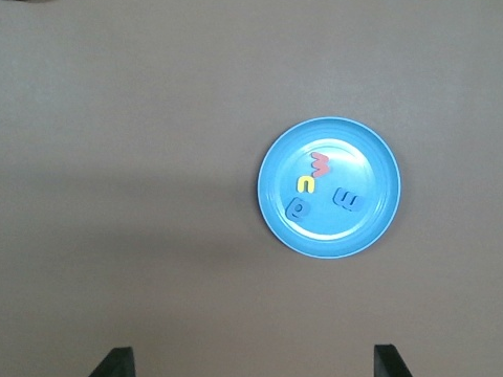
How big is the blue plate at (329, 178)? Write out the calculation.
Actual span ≈ 19.6 cm
Edge pixels: (329, 117), (329, 258)
Span in pixels = 258 − 117 = 141 px
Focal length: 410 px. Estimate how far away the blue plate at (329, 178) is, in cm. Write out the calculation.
Depth = focal length × actual span ÷ span in pixels = 410 × 19.6 ÷ 141 = 57.0 cm
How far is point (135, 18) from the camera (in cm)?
55.2
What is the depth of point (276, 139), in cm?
57.5
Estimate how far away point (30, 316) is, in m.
0.61
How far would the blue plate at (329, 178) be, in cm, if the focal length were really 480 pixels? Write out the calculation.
Depth = focal length × actual span ÷ span in pixels = 480 × 19.6 ÷ 141 = 66.7 cm
